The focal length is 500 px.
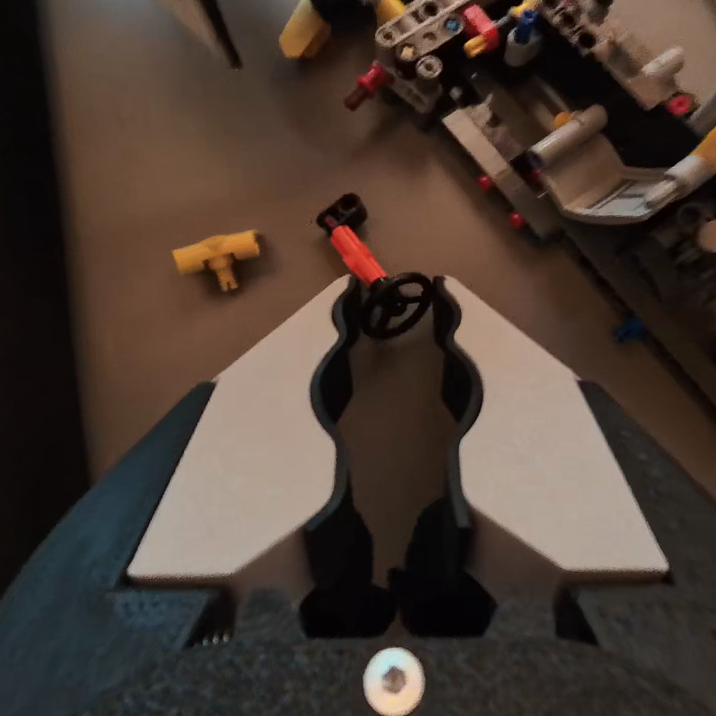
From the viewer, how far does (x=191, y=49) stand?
18.2 centimetres

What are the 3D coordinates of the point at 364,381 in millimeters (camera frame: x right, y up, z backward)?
(3, -7, -156)

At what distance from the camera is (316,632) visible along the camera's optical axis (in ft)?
0.47

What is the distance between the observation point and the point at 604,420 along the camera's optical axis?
3.27 inches

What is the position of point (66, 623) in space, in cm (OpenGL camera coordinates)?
(-3.3, -3.0, -6.3)

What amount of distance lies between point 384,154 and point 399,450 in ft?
0.32

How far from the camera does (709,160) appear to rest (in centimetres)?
10.6

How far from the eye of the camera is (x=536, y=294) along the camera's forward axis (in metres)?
0.15

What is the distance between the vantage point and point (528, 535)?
6.7 centimetres

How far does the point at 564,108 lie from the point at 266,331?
12.0 cm

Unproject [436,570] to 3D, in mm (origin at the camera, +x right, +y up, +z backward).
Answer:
(23, -59, -143)

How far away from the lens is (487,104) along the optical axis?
0.516 feet

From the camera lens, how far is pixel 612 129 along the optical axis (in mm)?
138

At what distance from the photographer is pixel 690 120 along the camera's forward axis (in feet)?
0.38
